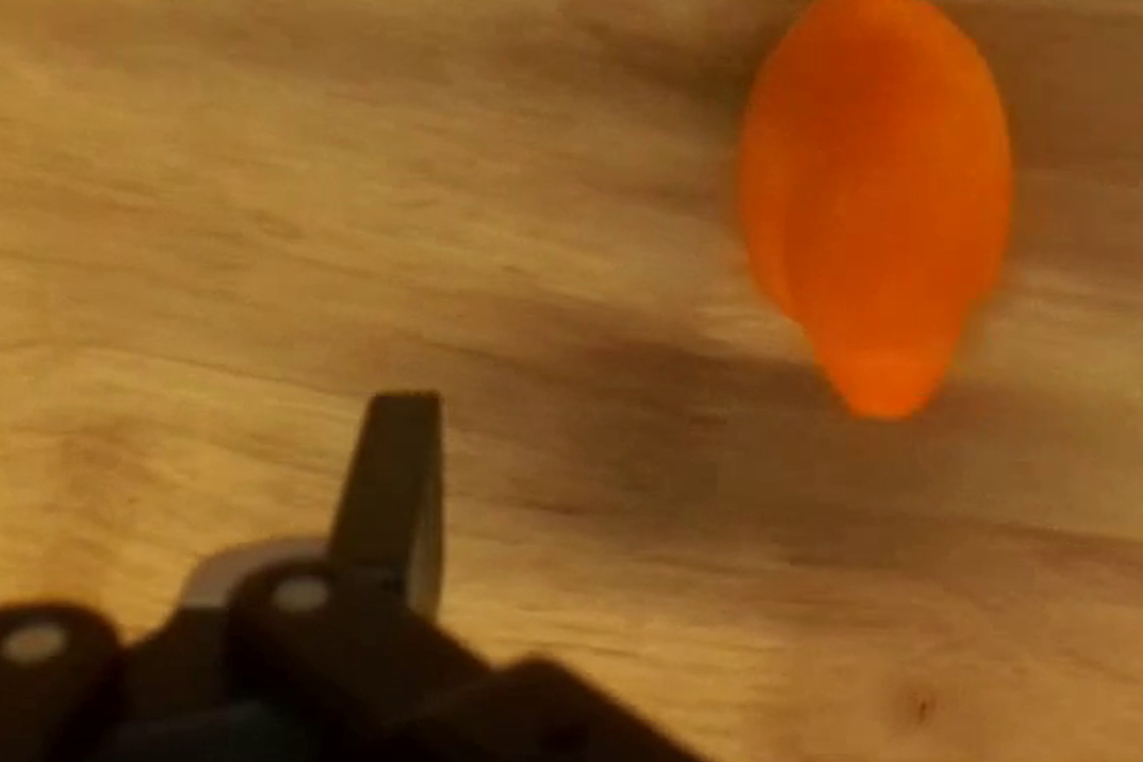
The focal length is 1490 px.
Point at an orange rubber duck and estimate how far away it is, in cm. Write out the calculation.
Pixel: (880, 181)
Opposite edges: (737, 201), (1012, 201)
Size in pixels = 1012 − 737 = 275 px
Physical size ≈ 3.4 cm
Distance from the camera = focal length × physical size ÷ size in pixels = 1490 × 3.4 ÷ 275 = 18.4 cm
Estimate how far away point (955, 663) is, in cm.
23.1
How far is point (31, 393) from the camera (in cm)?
24.6
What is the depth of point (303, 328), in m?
0.235
